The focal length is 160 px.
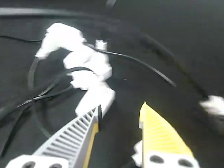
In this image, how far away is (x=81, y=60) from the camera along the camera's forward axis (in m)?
0.232

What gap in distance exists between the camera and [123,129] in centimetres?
20.9

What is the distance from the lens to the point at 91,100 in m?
0.204

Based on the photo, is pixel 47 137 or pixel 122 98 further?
pixel 122 98

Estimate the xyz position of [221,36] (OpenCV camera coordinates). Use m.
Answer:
(0.214, -0.093, 0.322)

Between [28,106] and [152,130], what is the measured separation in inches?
6.88

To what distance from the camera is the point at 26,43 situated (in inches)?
10.77

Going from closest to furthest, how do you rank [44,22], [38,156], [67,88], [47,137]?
[38,156]
[47,137]
[67,88]
[44,22]

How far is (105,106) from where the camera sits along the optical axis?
208 mm

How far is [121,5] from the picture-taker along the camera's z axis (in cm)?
35.3

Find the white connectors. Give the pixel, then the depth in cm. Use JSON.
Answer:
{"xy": [93, 69], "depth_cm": 23.1}

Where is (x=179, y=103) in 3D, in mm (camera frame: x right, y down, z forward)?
(97, 28, 236)

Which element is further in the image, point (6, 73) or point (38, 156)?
point (6, 73)

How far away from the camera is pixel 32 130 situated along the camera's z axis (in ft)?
0.651

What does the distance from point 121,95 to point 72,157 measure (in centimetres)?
16.2

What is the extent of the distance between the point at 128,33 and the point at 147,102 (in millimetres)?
144

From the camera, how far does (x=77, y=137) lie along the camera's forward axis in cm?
8.9

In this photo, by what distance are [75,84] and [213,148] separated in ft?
0.641
